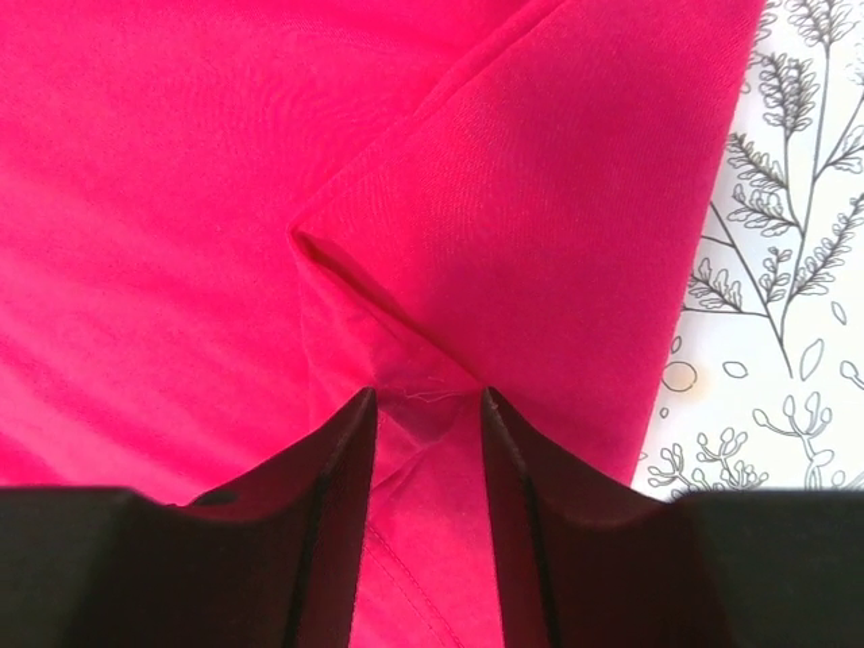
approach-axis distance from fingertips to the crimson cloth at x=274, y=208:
0.047 meters
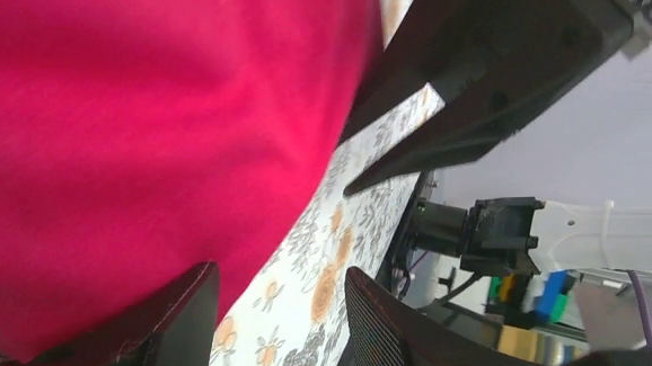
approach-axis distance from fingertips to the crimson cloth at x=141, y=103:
0.017 meters
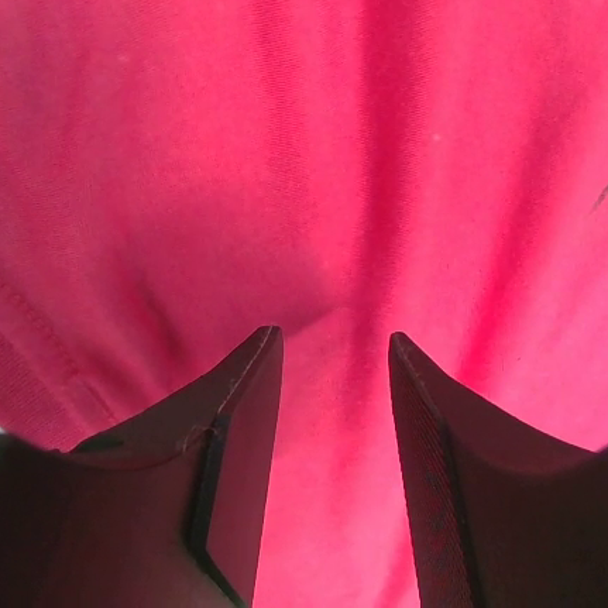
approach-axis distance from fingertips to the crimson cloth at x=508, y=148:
0.050 meters
